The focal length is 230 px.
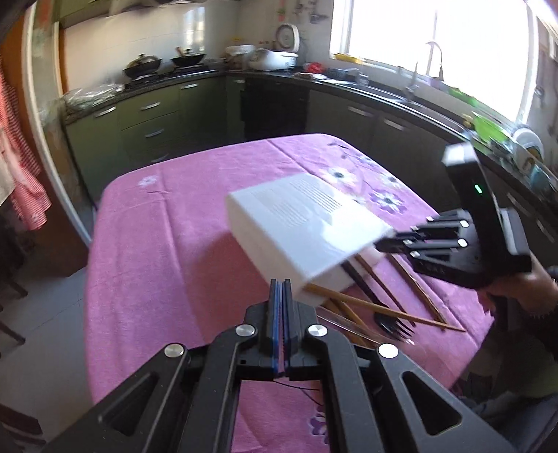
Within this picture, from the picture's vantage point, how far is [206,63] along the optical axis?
1.647 m

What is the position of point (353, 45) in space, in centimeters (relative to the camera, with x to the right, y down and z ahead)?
(56.5, -138.2, 122.0)

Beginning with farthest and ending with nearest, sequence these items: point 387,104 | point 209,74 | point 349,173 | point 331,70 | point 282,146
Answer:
point 209,74, point 331,70, point 387,104, point 282,146, point 349,173

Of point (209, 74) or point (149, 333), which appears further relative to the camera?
point (209, 74)

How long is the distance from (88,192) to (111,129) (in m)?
0.514

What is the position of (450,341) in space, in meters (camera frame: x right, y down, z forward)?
(0.208, 0.138, 0.187)

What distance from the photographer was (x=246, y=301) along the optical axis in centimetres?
22.7

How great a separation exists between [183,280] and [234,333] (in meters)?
0.190

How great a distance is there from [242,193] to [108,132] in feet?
5.062

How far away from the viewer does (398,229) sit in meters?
0.322

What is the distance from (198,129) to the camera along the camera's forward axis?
162.9cm

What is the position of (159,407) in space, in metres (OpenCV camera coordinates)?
(-0.032, 0.049, 0.039)

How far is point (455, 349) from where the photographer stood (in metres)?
0.177

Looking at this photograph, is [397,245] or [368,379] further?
[397,245]

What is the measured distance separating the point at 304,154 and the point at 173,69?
6.227 ft

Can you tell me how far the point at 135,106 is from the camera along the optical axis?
1.153 m

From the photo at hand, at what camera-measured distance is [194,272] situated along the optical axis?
0.814 ft

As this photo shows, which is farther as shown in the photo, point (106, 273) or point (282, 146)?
point (282, 146)

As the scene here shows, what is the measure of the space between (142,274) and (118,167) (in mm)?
1579

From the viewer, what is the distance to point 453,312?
0.215 metres

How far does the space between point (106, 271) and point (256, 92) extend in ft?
4.710

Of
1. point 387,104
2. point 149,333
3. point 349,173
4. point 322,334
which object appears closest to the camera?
point 322,334

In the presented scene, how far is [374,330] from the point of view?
0.671 feet
